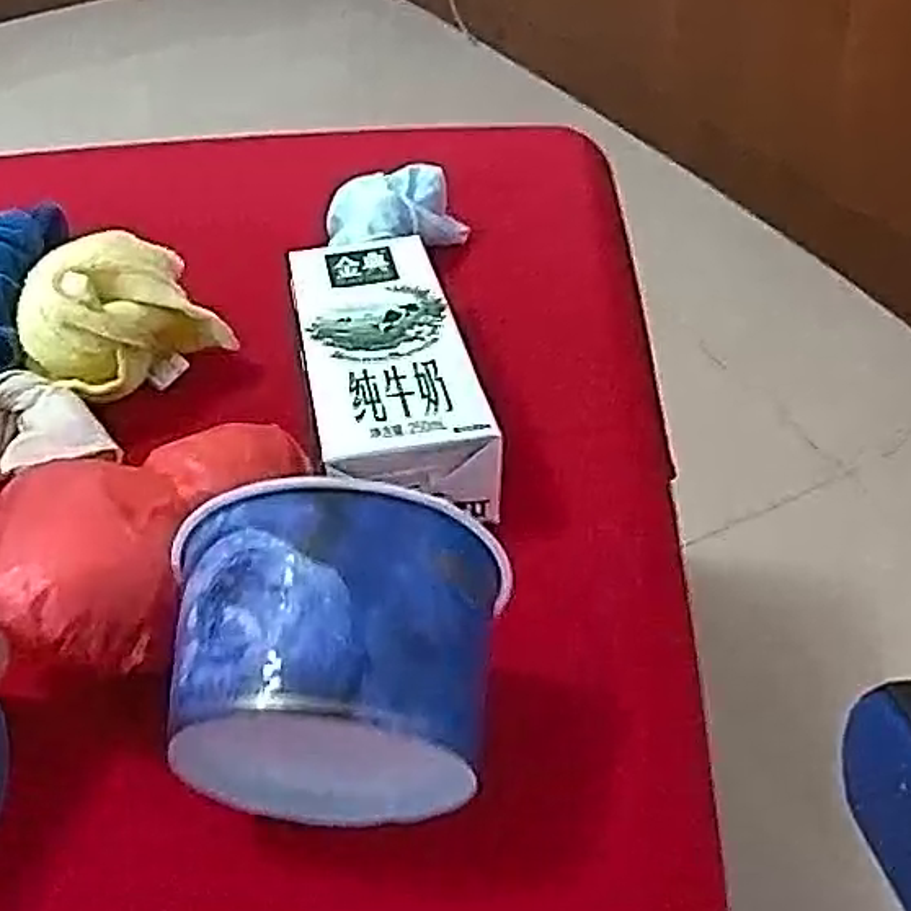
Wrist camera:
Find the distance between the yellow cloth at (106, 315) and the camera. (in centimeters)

34.9 cm

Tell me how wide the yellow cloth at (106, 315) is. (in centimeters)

6.4 cm

